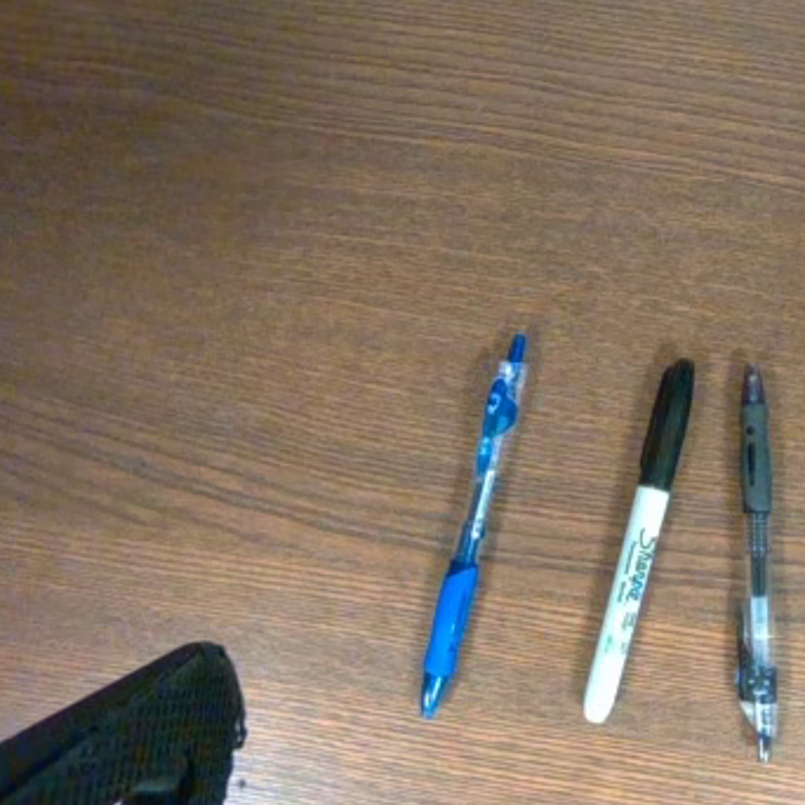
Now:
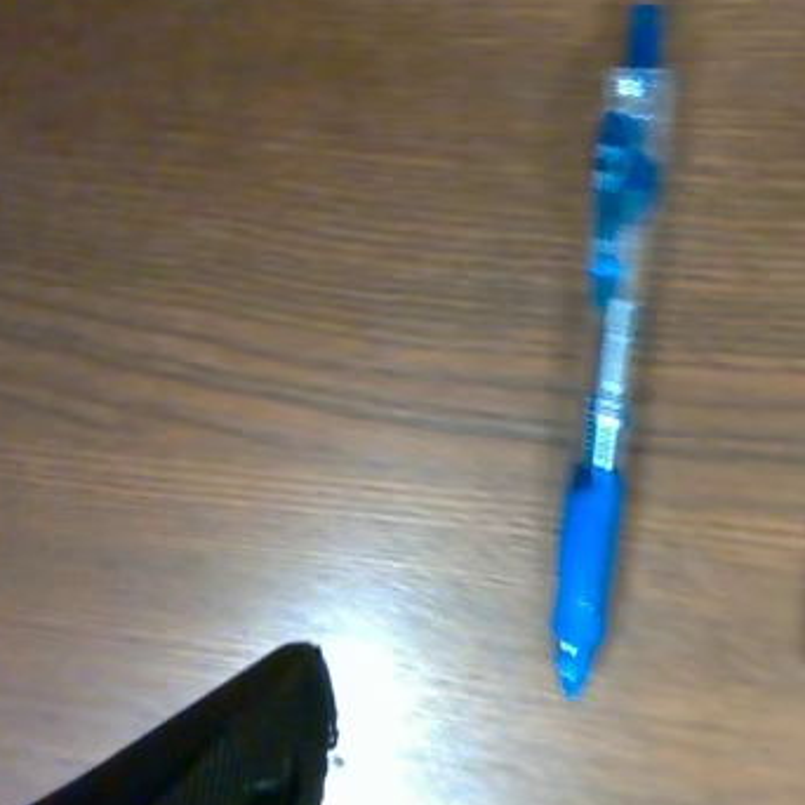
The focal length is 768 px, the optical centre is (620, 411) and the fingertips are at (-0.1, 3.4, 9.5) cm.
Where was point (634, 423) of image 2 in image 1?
[488, 543]
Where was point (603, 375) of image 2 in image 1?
[477, 510]
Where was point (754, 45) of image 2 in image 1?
[569, 359]
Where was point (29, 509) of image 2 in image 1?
[60, 577]
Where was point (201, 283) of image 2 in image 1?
[242, 440]
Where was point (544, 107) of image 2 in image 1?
[464, 373]
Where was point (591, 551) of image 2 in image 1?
[454, 615]
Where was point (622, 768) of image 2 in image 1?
[449, 782]
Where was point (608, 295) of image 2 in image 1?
[484, 469]
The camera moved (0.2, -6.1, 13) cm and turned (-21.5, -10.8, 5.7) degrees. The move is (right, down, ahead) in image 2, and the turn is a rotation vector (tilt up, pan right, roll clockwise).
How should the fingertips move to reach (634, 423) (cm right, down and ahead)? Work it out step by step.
In image 1: (488, 543)
Lens distortion: small
With the camera's turn undone = (488, 543) rotated by (21.5, 10.8, -5.7) degrees = (634, 256)
Parallax in y = 256 - 423 = -167 px
Pixels from centre = 256 - 411 = -155 px
Depth = (focal length * move down - pixels from centre * move ahead) / parallax = (768 * (-6.1) - (-155) * 13) / (-167) = (-4684.8 - (-2015)) / (-167) = -2669.8 / (-167) = 16.0 cm
Right of the camera = (x - centre x) * depth / focal length = (634 - 620) * 16.0 / 768 = 0.3 cm
Down from the camera = (y - centre y) * depth / focal length = (423 - 411) * 16.0 / 768 = 0.2 cm
From the fingertips = (right, down, depth) - fingertips = (0.3, 0.2, 16.0) - (-0.1, 3.4, 9.5) = (0.4, -3.2, 6.5) cm
Between the fingers? no
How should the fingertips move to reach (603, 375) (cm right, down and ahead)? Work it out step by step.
In image 1: (477, 510)
Lens distortion: small
With the camera's turn undone = (477, 510) rotated by (21.5, 10.8, -5.7) degrees = (619, 224)
Parallax in y = 224 - 375 = -151 px
Pixels from centre = 224 - 411 = -187 px
Depth = (focal length * move down - pixels from centre * move ahead) / parallax = (768 * (-6.1) - (-187) * 13) / (-151) = (-4684.8 - (-2431)) / (-151) = -2253.8 / (-151) = 14.9 cm
Right of the camera = (x - centre x) * depth / focal length = (603 - 620) * 14.9 / 768 = -0.3 cm
Down from the camera = (y - centre y) * depth / focal length = (375 - 411) * 14.9 / 768 = -0.7 cm
From the fingertips = (right, down, depth) - fingertips = (-0.3, -0.7, 14.9) - (-0.1, 3.4, 9.5) = (-0.2, -4.1, 5.4) cm
Between the fingers? no
